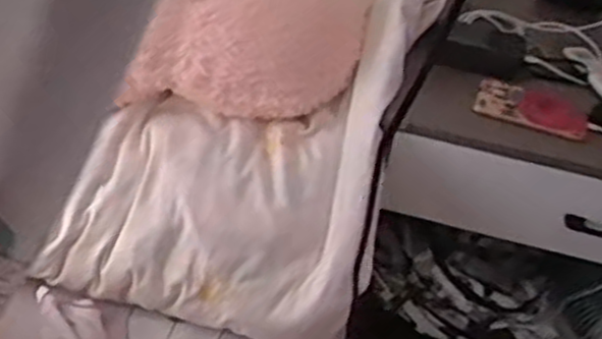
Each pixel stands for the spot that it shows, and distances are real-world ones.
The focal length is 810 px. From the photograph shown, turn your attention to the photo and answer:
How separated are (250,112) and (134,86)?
17.9 centimetres

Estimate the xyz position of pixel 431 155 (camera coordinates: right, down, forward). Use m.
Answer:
(0.197, -0.021, 1.225)

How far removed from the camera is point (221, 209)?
47.33 inches

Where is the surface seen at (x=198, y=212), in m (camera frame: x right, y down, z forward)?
(-0.149, 0.062, 1.162)

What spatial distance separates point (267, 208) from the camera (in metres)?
1.183

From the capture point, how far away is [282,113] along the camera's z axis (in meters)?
1.232

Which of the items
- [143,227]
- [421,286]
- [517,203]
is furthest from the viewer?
[421,286]

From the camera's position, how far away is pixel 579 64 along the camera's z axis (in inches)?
53.32

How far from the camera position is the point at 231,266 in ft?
3.864

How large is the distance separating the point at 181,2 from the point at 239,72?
0.132 meters

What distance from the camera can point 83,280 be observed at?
1.196 metres

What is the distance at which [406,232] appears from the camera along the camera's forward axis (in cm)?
142.3

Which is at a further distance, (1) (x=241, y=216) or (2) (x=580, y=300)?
(2) (x=580, y=300)

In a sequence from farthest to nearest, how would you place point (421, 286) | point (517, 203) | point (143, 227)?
point (421, 286)
point (517, 203)
point (143, 227)

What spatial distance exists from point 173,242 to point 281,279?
0.175m

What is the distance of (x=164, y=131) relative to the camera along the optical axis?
1.272 meters

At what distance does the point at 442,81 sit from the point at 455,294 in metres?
0.389

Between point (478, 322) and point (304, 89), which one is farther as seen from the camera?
point (478, 322)

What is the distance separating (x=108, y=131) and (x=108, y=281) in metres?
0.232

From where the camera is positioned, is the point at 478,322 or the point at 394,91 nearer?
the point at 394,91

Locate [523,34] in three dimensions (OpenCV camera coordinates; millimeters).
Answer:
(375, -229, 1384)

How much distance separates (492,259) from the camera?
1501 millimetres

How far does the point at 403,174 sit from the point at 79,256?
508 mm
